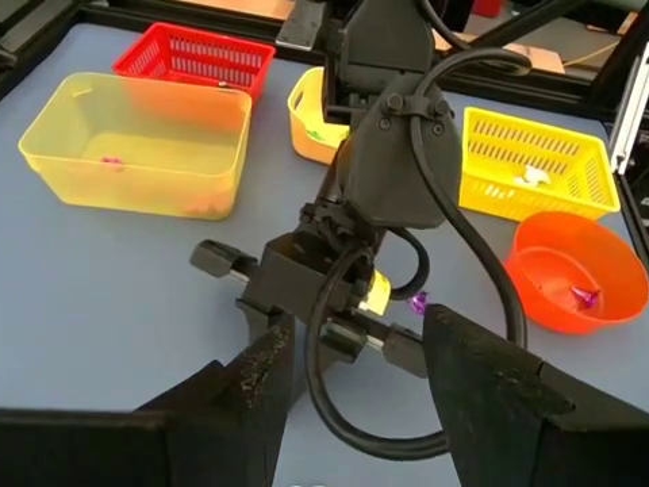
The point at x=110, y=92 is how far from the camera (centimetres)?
44.2 cm.
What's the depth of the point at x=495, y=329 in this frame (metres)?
I'd say 0.386 m.
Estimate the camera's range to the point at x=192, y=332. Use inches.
I'd say 13.7 in.
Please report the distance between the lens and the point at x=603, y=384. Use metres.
Somewhere near 0.369 m.
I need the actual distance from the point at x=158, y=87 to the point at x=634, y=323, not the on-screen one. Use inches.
Roughly 20.1 in.
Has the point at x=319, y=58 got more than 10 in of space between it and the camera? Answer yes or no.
Yes
